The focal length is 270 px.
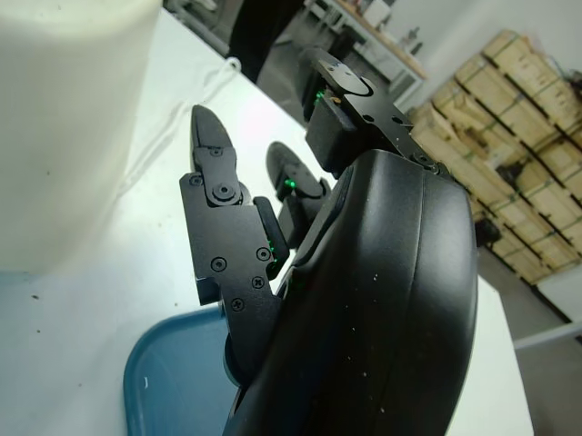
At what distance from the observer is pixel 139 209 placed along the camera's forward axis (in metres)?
0.233

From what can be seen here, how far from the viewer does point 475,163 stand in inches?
84.84

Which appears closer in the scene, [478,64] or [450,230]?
[450,230]

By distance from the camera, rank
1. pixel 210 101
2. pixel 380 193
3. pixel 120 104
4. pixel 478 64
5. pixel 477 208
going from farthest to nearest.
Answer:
pixel 477 208, pixel 478 64, pixel 210 101, pixel 120 104, pixel 380 193

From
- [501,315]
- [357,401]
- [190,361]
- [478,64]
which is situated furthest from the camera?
[478,64]

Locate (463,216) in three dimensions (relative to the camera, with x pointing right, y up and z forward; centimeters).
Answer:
(4.6, -0.1, 6.8)

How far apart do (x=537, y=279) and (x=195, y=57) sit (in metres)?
3.145

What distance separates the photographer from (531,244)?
223.9 cm

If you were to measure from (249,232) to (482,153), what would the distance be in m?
2.645

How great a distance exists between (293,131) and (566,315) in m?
3.285

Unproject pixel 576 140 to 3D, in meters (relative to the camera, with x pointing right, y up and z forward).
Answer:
(2.093, 0.515, 1.857)

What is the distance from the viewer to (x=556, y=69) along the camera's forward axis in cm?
179.4

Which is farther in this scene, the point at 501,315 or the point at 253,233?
the point at 501,315

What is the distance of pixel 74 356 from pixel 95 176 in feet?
0.345

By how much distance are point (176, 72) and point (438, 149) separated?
2.356 m

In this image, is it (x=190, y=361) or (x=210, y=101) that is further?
(x=210, y=101)

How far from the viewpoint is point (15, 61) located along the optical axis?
7.4 cm

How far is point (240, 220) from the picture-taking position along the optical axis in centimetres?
8.1

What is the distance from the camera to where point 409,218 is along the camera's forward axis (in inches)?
2.53

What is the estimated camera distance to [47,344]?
0.152m

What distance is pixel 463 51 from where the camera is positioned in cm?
252.4

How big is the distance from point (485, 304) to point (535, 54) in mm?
2339

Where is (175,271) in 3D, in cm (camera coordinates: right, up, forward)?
(-8.4, -4.7, 21.9)
